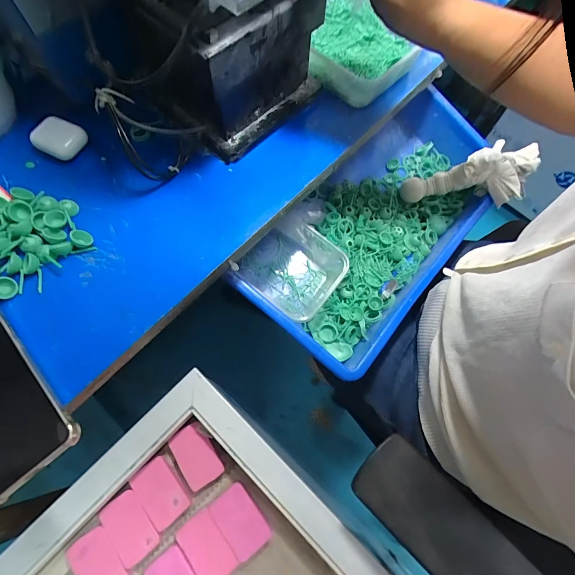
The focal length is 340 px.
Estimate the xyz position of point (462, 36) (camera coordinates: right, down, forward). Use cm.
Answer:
(15.1, -21.7, 29.3)

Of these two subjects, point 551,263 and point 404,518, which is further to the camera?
point 404,518

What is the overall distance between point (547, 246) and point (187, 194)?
328mm

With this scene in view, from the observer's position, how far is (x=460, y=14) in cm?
28.2

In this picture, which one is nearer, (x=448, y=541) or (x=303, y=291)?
(x=448, y=541)

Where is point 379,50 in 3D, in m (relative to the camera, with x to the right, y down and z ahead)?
(0.112, -0.290, 0.416)

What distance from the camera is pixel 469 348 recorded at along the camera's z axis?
1.020ft

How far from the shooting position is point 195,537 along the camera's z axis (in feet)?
1.28

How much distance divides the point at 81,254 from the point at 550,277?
390 mm

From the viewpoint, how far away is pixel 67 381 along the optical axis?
0.29 metres

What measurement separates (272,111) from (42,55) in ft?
0.78

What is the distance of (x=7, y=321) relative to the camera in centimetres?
30.2

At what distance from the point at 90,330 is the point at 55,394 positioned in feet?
0.19

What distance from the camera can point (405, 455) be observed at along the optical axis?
32.9cm

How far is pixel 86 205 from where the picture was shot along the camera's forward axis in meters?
0.35

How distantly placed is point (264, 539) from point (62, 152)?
1.602 ft

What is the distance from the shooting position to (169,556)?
0.38m

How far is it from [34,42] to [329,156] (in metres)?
0.32

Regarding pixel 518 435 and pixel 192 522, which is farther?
pixel 192 522

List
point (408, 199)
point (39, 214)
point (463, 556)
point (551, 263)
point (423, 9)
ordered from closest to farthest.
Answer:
point (551, 263) → point (423, 9) → point (463, 556) → point (39, 214) → point (408, 199)

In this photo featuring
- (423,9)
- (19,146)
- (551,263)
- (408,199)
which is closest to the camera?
(551,263)

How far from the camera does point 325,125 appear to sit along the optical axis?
40.8cm

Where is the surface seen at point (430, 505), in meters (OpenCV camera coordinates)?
(0.130, 0.199, 0.309)
